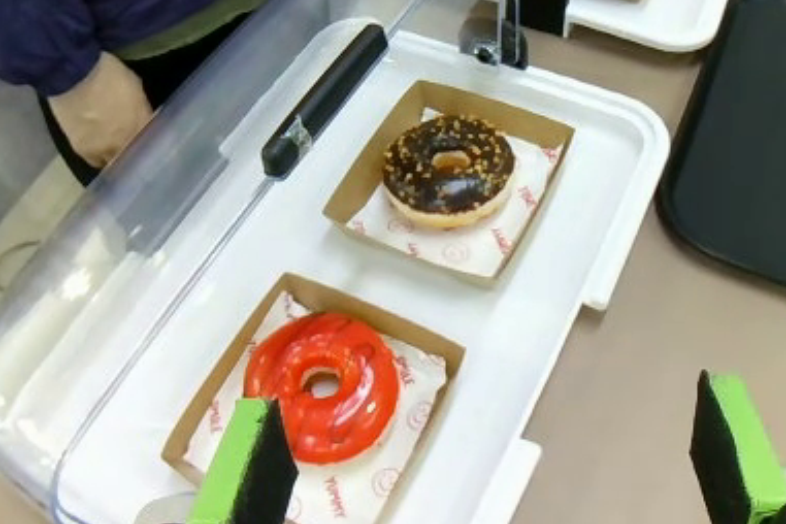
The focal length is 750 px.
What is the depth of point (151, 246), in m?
0.290
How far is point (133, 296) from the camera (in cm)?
28.0
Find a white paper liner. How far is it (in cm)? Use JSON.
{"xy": [339, 500], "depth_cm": 40.0}
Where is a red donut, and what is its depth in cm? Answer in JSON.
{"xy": [331, 428], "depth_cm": 39.4}
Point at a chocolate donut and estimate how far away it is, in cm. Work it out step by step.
Pixel: (448, 170)
Edges: (384, 172), (512, 172)
Span in the image = 512 − 384 = 128 px
True span ≈ 8.8 cm
Distance = focal length × true span ÷ span in the image = 750 × 8.8 ÷ 128 = 51.6 cm
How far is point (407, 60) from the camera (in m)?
0.615
